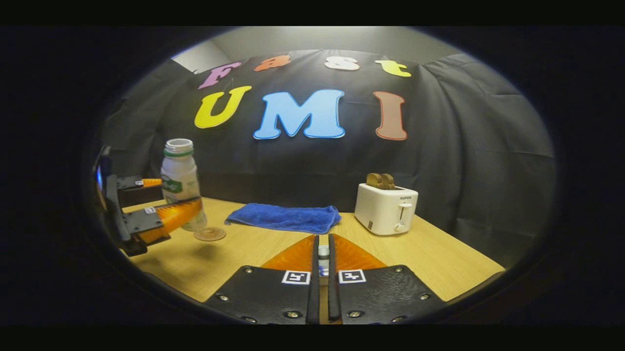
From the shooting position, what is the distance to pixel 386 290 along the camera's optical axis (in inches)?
2.10

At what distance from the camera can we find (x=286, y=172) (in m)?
0.611

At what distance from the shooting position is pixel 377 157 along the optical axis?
57.4 centimetres

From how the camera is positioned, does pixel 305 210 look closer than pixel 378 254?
No

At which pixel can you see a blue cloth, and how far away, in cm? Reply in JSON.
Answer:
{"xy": [285, 217], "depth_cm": 47.0}

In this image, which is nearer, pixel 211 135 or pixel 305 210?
pixel 305 210

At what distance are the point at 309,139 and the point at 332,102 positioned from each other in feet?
0.677

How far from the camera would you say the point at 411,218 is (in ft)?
1.220

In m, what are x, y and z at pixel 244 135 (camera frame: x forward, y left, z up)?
(0.595, 0.268, 0.263)

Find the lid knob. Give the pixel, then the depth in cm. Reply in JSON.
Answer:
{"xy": [323, 253], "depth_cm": 11.2}

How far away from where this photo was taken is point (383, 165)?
58.0 cm

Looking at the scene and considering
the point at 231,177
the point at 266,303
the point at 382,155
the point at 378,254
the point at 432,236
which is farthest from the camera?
the point at 231,177

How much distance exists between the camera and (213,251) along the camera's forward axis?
0.275 metres

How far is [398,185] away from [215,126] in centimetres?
86.2

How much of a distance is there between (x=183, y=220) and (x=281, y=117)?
56.1cm

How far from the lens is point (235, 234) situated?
379mm

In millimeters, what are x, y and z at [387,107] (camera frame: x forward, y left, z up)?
(526, -329, 391)

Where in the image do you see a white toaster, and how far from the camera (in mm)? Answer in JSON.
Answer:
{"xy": [385, 208], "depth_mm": 370}

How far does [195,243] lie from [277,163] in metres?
0.439

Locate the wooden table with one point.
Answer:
[440, 258]

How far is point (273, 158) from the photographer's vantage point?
1.972 ft
